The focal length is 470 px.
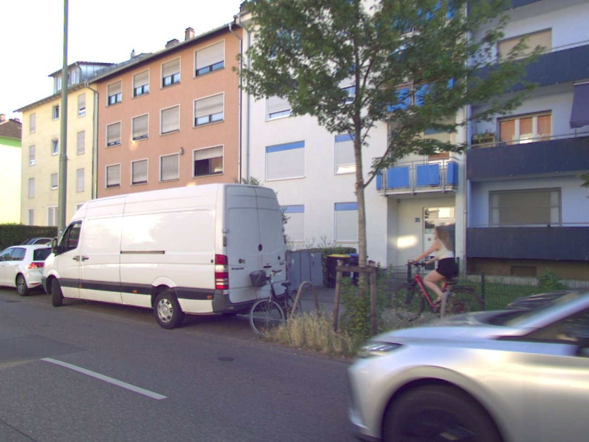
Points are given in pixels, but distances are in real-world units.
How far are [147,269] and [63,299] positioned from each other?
11.2ft

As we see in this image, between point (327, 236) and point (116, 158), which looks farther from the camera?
point (116, 158)

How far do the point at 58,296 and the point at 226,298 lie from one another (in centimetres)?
560

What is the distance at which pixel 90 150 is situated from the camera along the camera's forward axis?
104 feet

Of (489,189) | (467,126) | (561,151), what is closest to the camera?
(467,126)

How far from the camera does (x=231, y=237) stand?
7.82 m

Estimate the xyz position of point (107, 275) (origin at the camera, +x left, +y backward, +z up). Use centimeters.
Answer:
(395, -943, -112)

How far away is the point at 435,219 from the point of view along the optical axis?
20559 millimetres

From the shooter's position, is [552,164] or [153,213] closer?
[153,213]

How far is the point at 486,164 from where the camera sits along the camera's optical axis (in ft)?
56.2

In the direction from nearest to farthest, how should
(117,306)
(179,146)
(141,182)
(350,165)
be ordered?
(117,306) → (350,165) → (179,146) → (141,182)

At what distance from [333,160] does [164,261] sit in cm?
1318

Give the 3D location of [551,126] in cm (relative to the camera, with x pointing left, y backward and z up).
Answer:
(-876, -1748, 315)

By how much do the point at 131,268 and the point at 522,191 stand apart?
14.2 m

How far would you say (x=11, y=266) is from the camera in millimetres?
13042

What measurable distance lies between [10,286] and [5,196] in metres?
38.4

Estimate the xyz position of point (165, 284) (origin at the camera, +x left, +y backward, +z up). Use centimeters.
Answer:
(238, -836, -113)

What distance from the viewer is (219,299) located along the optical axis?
7635mm

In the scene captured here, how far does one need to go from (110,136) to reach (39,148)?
10.2 metres

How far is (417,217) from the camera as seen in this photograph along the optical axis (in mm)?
19623

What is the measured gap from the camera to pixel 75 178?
32680 mm

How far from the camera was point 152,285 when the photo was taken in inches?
339
